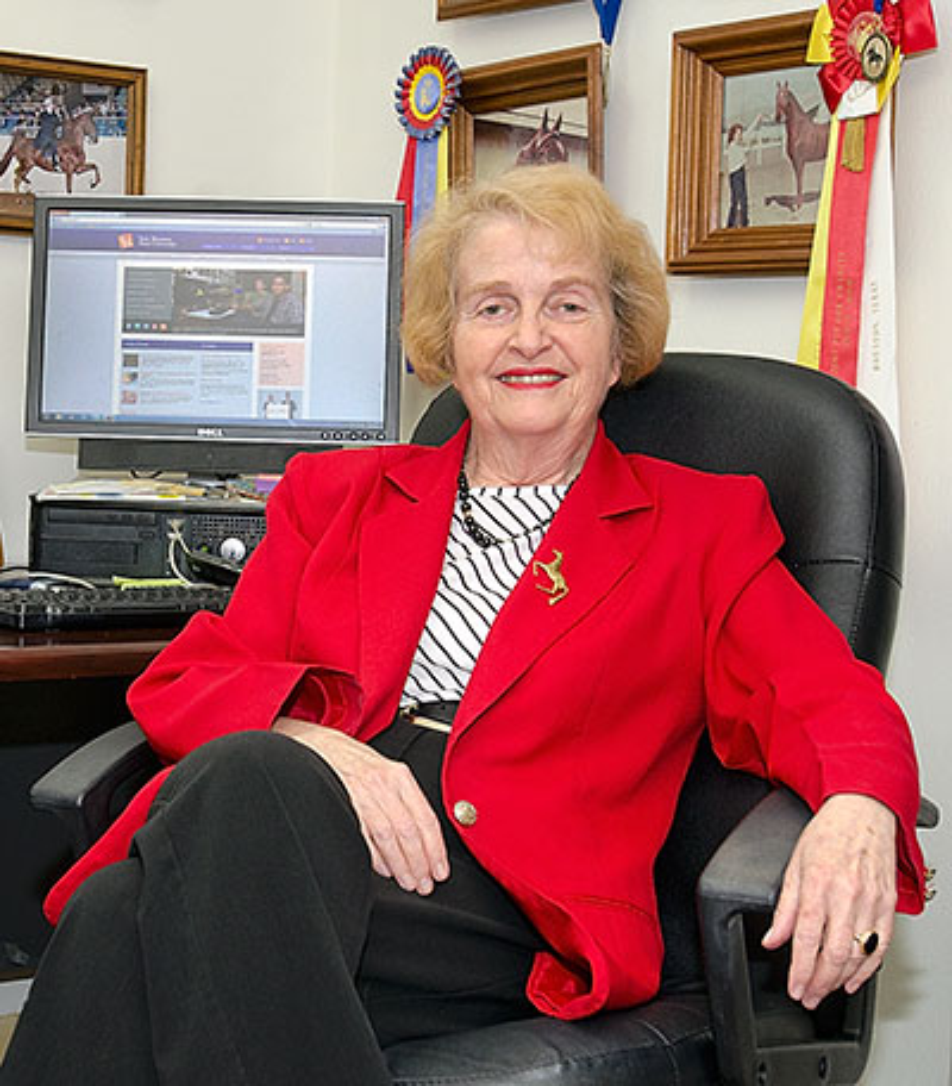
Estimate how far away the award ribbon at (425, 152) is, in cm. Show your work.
Opposite edges: (436, 45), (407, 237)
Physical size ≈ 29.9 cm
Size in pixels = sqrt((436 - 407)^2 + (237 - 45)^2) = 194 px
Focal length ≈ 1670 px
Distance from the camera = focal length * physical size / size in pixels = 1670 * 29.9 / 194 = 257.4 cm
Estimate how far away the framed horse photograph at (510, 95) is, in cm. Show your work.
Opposite edges: (450, 121), (605, 121)
Physical size ≈ 22.8 cm
Size in pixels = 605 - 450 = 155 px
Distance from the camera = focal length * physical size / size in pixels = 1670 * 22.8 / 155 = 245.7 cm
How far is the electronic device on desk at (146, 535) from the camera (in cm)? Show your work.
Opposite edges: (28, 527), (265, 527)
Physical size ≈ 31.3 cm
Size in pixels = 265 - 28 = 237 px
Distance from the camera = focal length * physical size / size in pixels = 1670 * 31.3 / 237 = 220.6 cm
